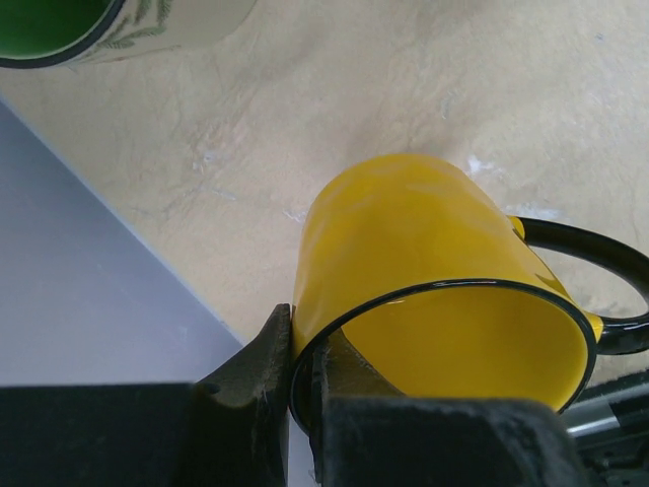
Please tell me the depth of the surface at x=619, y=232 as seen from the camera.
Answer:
about 23.1 centimeters
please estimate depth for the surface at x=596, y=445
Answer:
about 31.2 centimeters
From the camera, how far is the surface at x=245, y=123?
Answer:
about 22.9 centimeters
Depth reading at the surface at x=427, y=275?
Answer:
about 9.4 centimeters
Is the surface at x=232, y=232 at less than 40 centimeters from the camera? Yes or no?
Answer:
yes
